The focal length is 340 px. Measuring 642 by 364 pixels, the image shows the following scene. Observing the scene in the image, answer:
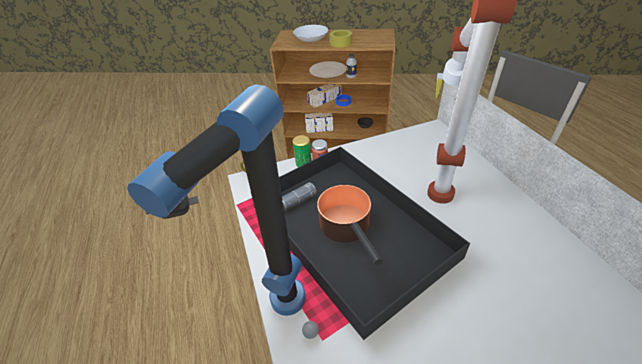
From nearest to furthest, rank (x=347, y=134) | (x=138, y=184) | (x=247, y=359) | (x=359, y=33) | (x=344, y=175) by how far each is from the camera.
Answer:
(x=138, y=184)
(x=344, y=175)
(x=247, y=359)
(x=359, y=33)
(x=347, y=134)

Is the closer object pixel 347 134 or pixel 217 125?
pixel 217 125

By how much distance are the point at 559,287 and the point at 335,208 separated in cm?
68.9

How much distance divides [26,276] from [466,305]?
228.4 centimetres

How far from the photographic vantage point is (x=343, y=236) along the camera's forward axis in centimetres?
107.1

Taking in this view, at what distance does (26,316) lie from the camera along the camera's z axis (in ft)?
5.704

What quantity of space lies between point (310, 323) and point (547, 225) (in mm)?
824

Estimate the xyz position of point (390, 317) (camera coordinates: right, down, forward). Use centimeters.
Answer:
(18.2, 35.6, 89.9)

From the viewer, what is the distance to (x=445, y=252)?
1043 millimetres

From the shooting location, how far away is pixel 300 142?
1301 millimetres

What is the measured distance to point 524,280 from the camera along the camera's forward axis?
96.5 cm

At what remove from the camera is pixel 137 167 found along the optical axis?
258.2 centimetres

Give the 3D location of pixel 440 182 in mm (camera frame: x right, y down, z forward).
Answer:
(406, 1, 1157)

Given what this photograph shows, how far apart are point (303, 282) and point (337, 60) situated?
4.794ft

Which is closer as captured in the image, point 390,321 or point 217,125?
point 217,125

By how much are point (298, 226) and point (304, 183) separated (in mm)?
213

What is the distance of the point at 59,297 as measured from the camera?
5.931 feet

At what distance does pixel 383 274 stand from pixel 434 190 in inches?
14.86

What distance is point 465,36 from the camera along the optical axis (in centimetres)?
95.0

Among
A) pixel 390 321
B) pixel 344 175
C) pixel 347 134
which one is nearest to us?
pixel 390 321

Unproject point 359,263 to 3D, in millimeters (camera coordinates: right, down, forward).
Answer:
(116, 246, 1033)

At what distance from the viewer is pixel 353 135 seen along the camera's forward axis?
6.882ft
